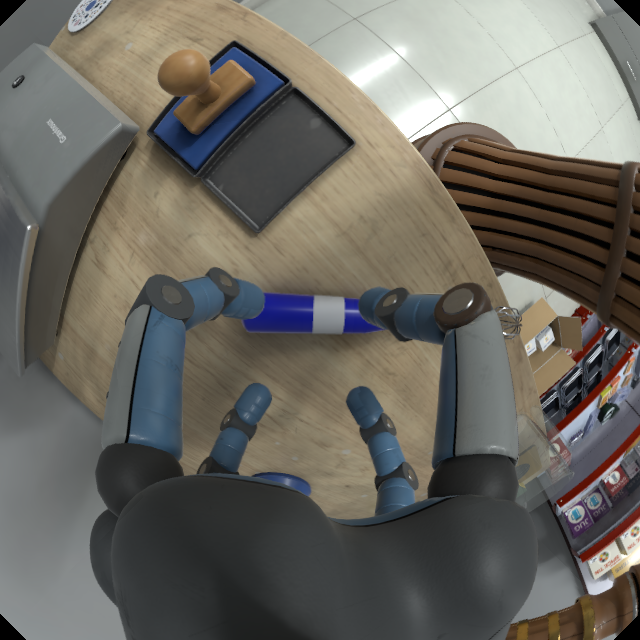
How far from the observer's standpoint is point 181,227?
0.204 meters

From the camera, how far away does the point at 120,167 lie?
170 millimetres

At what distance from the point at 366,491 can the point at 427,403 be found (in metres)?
0.244

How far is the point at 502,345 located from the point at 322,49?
127.8 cm

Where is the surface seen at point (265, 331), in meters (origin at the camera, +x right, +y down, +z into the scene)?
(-0.046, 0.010, 0.217)

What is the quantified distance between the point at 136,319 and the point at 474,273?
0.875ft

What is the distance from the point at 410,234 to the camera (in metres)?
0.210

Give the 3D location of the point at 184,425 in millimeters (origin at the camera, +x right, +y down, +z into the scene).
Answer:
(-196, 152, 322)

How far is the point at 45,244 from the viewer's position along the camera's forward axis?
131 millimetres

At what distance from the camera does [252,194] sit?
0.192 m

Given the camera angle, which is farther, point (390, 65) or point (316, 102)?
point (390, 65)

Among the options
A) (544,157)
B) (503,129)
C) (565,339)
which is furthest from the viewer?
(565,339)

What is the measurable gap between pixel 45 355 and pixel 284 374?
44.3cm

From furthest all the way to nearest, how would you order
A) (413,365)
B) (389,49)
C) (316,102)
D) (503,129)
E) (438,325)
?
1. (503,129)
2. (389,49)
3. (413,365)
4. (316,102)
5. (438,325)

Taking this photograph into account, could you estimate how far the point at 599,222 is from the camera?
30.1cm

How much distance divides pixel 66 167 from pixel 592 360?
2.160m

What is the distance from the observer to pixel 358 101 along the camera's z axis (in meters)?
0.158

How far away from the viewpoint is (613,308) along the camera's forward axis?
0.933 ft

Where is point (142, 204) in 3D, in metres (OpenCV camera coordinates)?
(-0.167, -0.109, 0.190)

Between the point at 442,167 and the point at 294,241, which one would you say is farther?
the point at 442,167

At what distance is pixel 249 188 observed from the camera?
189 millimetres

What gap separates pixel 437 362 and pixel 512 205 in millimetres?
588
